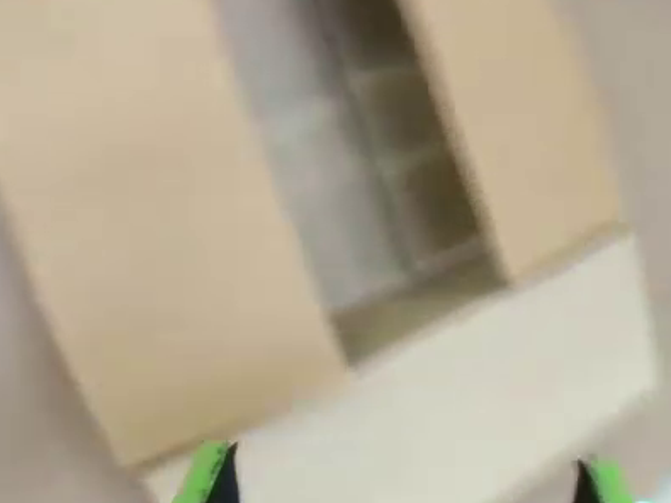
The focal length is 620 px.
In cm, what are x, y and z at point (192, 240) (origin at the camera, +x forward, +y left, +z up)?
(29.3, 6.9, 0.6)

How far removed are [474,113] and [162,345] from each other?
8.39 inches

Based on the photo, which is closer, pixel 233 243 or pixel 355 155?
pixel 233 243

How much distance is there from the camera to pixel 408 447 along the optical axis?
1.111 ft

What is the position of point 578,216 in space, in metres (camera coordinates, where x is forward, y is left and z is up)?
(0.380, -0.157, 0.025)

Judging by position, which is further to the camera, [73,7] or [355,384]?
[355,384]

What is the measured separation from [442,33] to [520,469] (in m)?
0.275

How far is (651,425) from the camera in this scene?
21.92 inches

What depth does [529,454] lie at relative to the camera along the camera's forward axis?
14.59 inches

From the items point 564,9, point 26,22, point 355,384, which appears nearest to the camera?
point 26,22

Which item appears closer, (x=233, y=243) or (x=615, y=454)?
(x=233, y=243)

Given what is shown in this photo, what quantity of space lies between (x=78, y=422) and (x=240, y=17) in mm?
292

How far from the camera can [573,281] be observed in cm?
38.2

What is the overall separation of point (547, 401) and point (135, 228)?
273 millimetres

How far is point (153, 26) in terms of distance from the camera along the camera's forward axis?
0.280 meters

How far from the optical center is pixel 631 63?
0.548m

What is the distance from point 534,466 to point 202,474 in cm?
30.8

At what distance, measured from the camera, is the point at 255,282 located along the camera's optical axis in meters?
0.302

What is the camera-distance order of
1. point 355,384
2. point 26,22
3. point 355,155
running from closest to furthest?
point 26,22
point 355,384
point 355,155

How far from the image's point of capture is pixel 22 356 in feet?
1.177

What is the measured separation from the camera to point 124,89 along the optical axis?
0.278m

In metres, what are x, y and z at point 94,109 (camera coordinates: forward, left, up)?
(0.274, 0.115, 0.069)

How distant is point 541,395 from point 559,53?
9.00 inches
